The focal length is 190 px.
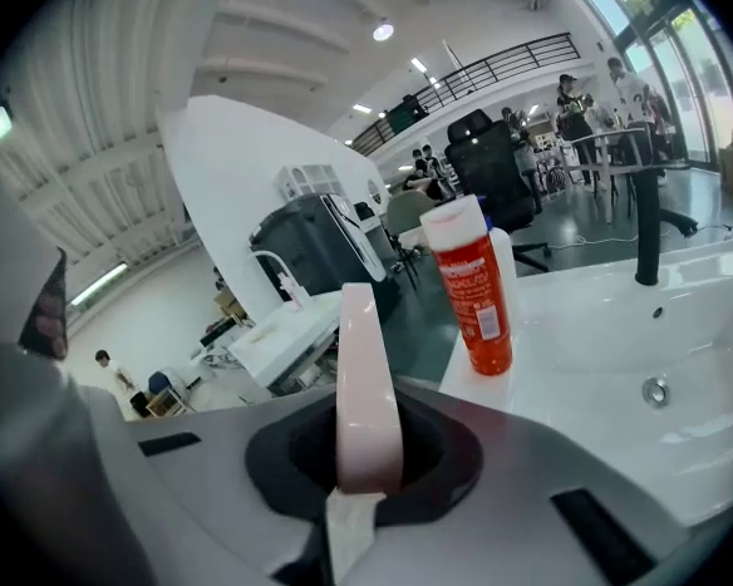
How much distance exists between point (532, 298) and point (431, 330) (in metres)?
0.805

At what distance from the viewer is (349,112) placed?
15.405ft

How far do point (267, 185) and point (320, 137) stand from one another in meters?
1.625

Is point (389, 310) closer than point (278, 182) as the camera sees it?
Yes

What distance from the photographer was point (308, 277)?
1.166m

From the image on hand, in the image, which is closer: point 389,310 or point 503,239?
point 503,239

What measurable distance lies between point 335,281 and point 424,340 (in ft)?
2.065

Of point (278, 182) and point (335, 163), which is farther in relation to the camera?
point (335, 163)

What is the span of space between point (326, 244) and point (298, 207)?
280 mm

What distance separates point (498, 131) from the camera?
0.840m

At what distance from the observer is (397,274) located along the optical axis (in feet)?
7.183

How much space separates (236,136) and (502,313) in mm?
2899

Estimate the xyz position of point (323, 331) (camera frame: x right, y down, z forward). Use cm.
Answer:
(-15.5, 14.0, 66.4)

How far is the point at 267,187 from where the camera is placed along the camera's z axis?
1993 mm

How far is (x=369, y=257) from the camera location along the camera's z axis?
4.684 ft

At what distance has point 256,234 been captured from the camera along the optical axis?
42.44 inches

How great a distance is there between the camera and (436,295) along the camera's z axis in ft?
4.480

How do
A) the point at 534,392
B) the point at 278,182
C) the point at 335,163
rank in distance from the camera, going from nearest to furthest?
the point at 534,392
the point at 278,182
the point at 335,163

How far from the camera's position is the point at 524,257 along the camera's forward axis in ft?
3.258

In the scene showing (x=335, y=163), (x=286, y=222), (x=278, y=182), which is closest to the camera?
(x=286, y=222)

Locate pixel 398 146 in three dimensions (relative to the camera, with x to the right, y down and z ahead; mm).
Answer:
(917, -4282, 4636)

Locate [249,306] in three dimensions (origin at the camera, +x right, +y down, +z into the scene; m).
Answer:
(-0.865, 0.106, 1.277)

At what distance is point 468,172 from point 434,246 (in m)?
1.426
